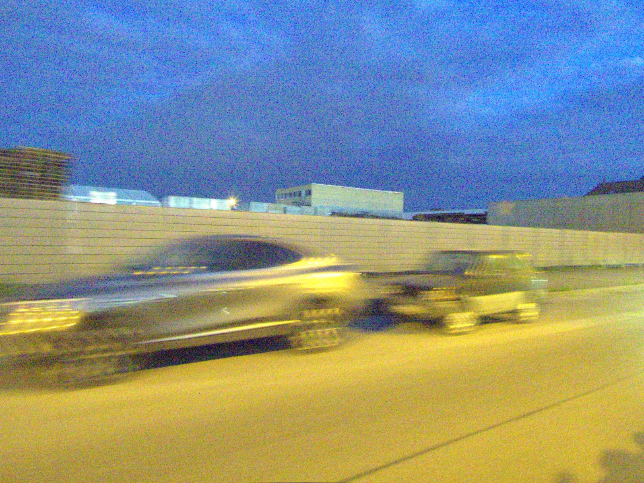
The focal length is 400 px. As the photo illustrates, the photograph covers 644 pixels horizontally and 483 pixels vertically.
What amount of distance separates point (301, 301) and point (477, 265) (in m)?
3.66

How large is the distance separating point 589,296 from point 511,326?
6620 mm

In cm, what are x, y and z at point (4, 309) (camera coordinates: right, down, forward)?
(-523, 108, 627)

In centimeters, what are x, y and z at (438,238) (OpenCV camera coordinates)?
(473, -14, 1637)

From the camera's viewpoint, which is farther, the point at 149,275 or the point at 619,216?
the point at 619,216

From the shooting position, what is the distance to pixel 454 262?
8625 mm

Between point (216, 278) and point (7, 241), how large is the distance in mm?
6931

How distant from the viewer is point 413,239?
15.6m

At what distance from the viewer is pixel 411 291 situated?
22.8 feet

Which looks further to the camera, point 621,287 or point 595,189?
point 595,189

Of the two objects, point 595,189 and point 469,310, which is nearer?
point 469,310

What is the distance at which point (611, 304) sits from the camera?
10.8 m

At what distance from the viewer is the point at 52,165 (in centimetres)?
1496

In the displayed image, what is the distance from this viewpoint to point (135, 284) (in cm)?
406

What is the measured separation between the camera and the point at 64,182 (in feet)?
53.1

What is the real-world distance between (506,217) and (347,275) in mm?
45091

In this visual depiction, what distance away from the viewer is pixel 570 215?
3974cm

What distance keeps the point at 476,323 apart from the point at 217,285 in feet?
16.5

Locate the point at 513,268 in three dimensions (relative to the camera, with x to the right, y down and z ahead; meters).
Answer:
(3.84, 0.52, 8.15)

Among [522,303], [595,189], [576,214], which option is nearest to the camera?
[522,303]

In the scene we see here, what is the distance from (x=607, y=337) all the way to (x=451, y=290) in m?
2.50

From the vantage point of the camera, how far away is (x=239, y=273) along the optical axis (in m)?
4.72

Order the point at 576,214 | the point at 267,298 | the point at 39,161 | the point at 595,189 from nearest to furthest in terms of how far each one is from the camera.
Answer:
the point at 267,298 → the point at 39,161 → the point at 576,214 → the point at 595,189
